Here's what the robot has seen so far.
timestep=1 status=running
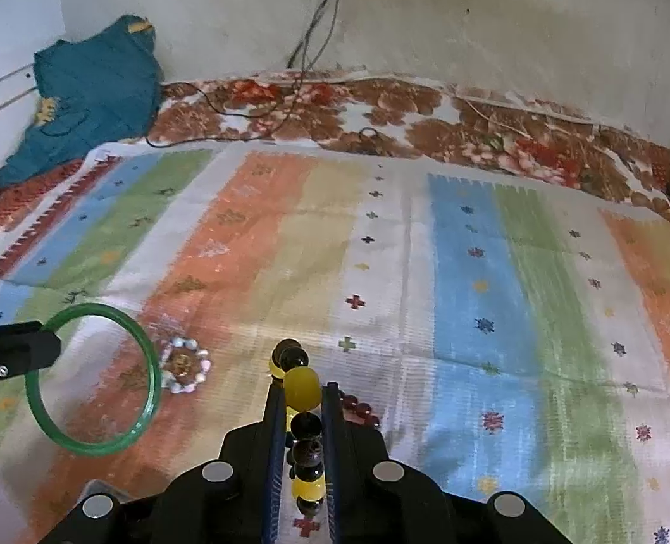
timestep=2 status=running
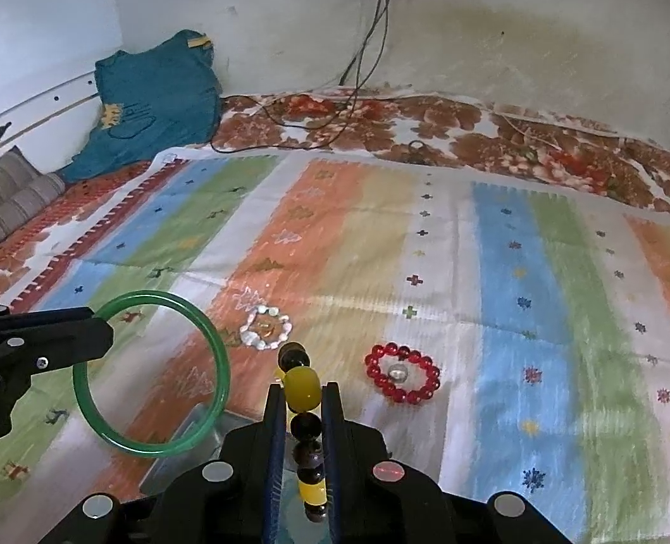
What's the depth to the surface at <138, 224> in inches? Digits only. 24.7
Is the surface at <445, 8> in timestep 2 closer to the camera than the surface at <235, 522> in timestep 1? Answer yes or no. No.
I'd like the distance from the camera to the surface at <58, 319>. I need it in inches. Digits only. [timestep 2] 5.4
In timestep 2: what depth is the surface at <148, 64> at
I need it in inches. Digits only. 39.9
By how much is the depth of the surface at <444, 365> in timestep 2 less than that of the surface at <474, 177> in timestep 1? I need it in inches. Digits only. 11.1
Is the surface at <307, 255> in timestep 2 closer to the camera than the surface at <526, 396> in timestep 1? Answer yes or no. No.
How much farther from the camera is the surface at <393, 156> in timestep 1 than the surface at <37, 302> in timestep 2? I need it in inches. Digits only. 9.3
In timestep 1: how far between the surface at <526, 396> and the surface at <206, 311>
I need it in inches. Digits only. 13.4
